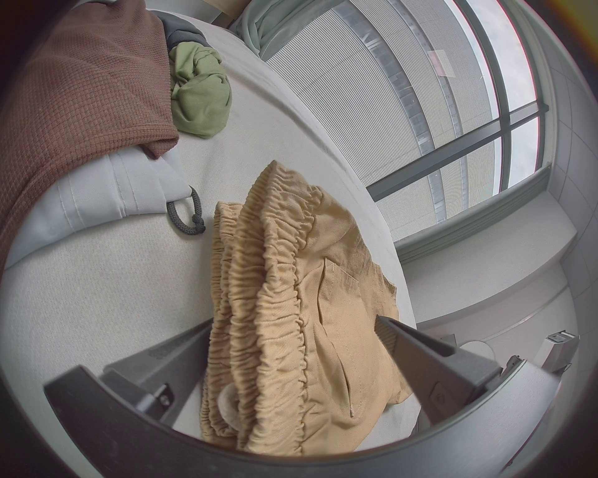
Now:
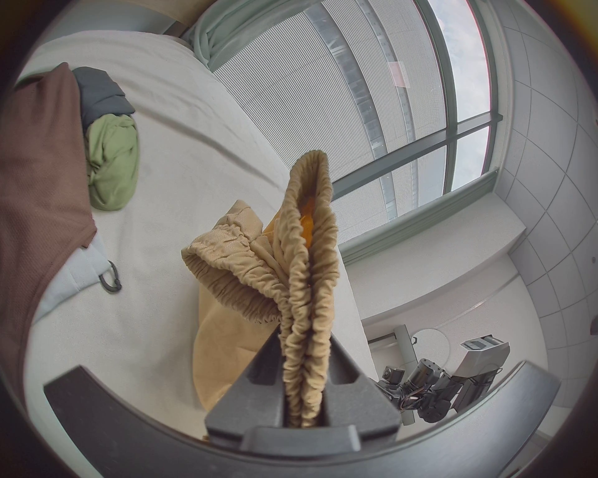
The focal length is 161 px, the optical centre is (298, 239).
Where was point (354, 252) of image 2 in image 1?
[406, 253]
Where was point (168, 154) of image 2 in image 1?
[253, 108]
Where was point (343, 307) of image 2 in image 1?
[406, 305]
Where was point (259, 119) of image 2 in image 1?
[314, 108]
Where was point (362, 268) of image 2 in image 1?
[414, 270]
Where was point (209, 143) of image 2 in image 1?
[285, 113]
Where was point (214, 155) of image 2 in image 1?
[292, 124]
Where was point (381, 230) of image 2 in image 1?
[438, 229]
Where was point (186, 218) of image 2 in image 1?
hidden
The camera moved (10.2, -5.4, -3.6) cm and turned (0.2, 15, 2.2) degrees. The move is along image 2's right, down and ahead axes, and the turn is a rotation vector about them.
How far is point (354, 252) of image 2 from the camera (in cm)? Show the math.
Match in image 1: (406, 253)
Lens distortion: too large to triangulate
Depth ≈ 195.0 cm
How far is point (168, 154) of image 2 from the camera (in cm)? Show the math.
Match in image 1: (253, 108)
Lens distortion: too large to triangulate
Depth ≈ 22.4 cm
